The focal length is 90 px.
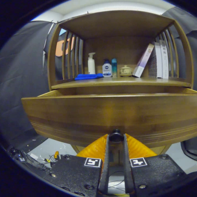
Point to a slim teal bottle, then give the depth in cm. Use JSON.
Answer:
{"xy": [114, 67], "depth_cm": 54.2}

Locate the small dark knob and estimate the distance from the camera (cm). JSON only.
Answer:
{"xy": [116, 135], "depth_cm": 11.9}

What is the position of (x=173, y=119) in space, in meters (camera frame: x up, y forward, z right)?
(-0.042, 0.107, 0.128)

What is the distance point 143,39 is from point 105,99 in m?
0.648

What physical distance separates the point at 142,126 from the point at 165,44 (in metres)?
0.502

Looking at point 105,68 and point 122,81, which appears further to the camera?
point 105,68

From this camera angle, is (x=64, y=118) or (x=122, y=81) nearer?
(x=64, y=118)

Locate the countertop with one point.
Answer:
[120,81]

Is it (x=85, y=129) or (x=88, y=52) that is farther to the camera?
(x=88, y=52)

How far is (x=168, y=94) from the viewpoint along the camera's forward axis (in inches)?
3.93

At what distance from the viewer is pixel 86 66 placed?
62.9 cm

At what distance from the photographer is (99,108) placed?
0.130 metres

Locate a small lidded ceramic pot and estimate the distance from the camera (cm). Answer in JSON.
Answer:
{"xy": [125, 71], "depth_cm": 49.5}

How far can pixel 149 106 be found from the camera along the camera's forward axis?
112 millimetres

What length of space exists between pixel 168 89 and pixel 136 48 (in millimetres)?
438

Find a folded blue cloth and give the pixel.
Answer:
(88, 76)

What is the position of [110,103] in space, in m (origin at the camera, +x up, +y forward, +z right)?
(-0.008, 0.124, 0.017)

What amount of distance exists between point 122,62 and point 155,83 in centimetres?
40.5

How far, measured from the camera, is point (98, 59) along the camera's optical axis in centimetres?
58.9

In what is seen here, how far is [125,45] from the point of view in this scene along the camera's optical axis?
0.493 m

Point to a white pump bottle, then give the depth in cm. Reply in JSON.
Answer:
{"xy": [91, 64], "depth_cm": 54.7}

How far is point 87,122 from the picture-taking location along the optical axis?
143 mm

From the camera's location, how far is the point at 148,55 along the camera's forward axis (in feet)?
1.134
